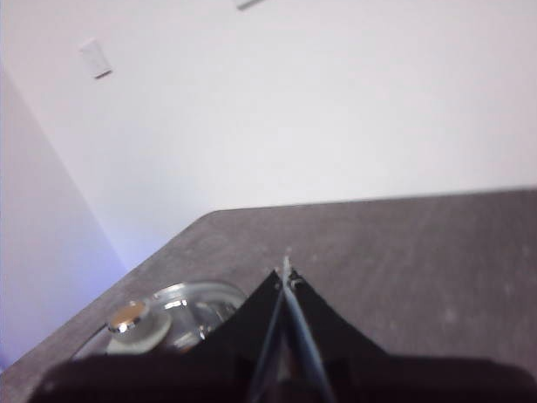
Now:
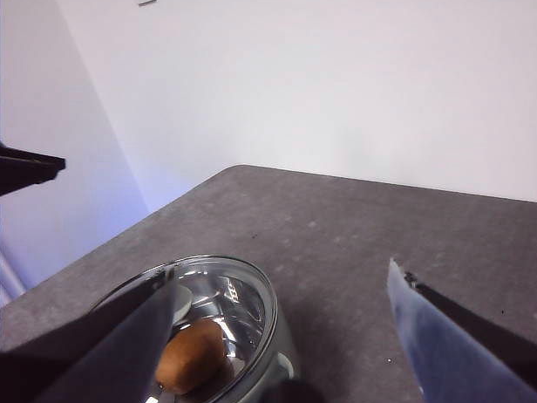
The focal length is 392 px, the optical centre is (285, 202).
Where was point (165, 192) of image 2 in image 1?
[144, 254]
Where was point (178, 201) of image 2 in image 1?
[156, 254]
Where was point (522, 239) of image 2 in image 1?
[483, 224]
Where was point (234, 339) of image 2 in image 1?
hidden
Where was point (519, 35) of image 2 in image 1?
[437, 44]
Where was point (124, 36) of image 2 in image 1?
[86, 109]
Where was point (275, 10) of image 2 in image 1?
[222, 62]
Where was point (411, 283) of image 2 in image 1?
on the gripper
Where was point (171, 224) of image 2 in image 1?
[151, 276]
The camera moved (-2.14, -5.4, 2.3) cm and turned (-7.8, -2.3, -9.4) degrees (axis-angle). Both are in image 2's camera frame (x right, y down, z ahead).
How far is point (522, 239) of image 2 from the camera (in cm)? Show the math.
In image 1: (483, 224)
Lens distortion: small
Corrected for the turn = (483, 224) rotated by (7.8, 2.3, 9.4) degrees = (500, 205)
Shift in y = 205 − 239 = -34 px
Pixels from centre = 205 − 202 = 3 px
Depth = (focal length × move down − pixels from centre × move ahead) / shift = (392 × (-5.4) − 3 × 2.3) / (-34) = (-2116.8 − 6.9) / (-34) = -2123.7 / (-34) = 62.5 cm
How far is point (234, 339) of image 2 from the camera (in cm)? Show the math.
In image 1: hidden, so can't triangulate
Depth by eye ≈ 52.3 cm
